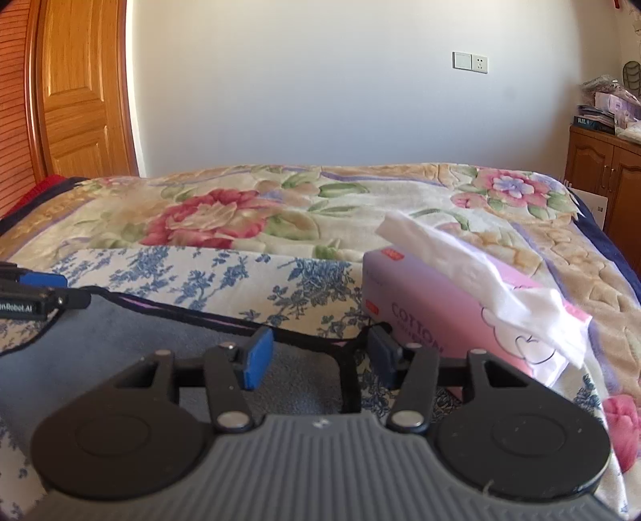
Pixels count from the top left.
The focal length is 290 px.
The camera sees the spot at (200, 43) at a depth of 1200 mm.
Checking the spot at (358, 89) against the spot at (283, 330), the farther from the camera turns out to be the spot at (358, 89).
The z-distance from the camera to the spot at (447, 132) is 1236 mm.
